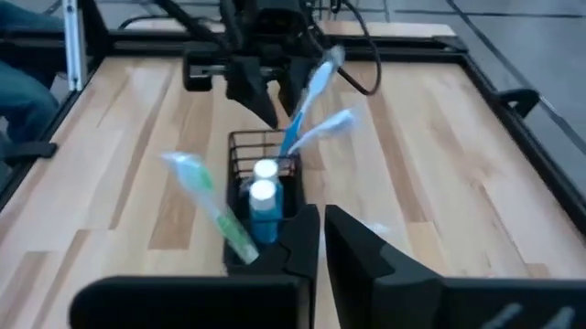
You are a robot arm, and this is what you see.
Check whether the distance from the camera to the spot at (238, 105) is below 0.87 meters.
Yes.
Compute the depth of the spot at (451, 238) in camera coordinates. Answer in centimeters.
About 36.7 centimeters.
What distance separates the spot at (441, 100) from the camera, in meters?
About 0.546 meters.
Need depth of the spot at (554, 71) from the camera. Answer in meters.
About 2.342 meters.
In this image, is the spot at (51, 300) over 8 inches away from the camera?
Yes.
